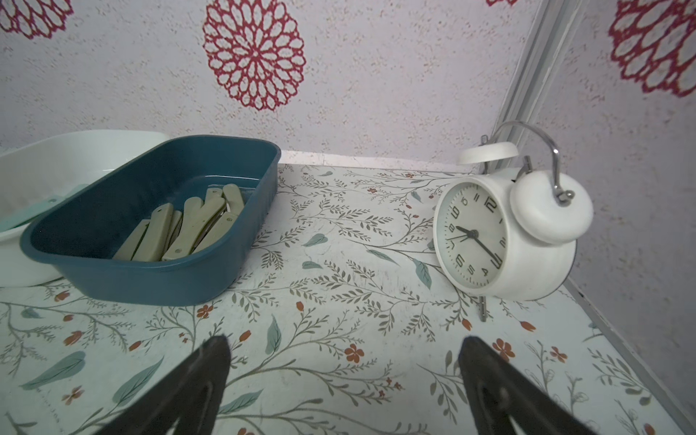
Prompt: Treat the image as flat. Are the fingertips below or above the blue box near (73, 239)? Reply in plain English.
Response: In the image, the fingertips are below the blue box near (73, 239).

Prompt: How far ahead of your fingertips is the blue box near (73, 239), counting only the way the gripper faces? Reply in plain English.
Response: 12.4 cm along the approach axis.

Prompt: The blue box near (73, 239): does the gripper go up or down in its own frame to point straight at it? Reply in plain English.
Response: It's down in the gripper's frame.

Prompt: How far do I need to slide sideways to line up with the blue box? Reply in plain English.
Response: I'd say 25.0 cm to the left.

